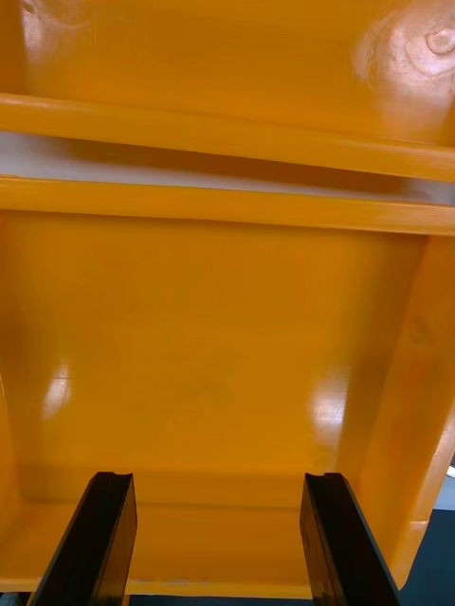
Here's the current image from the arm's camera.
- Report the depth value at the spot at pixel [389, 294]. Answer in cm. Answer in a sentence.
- The spot at pixel [389, 294] has a depth from the camera of 26.8 centimetres.
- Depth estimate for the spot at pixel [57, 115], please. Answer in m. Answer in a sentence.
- In camera coordinates, the spot at pixel [57, 115] has a depth of 0.159 metres.
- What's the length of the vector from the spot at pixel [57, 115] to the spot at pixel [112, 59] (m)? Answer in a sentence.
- The vector from the spot at pixel [57, 115] to the spot at pixel [112, 59] has a length of 0.073 metres.
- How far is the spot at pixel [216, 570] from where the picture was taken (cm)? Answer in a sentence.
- Measured from the camera, the spot at pixel [216, 570] is 29.8 centimetres away.
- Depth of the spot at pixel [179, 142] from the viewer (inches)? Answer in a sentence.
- Measured from the camera, the spot at pixel [179, 142] is 6.5 inches away.
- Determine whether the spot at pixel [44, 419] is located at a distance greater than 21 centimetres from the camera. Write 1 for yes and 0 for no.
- 1
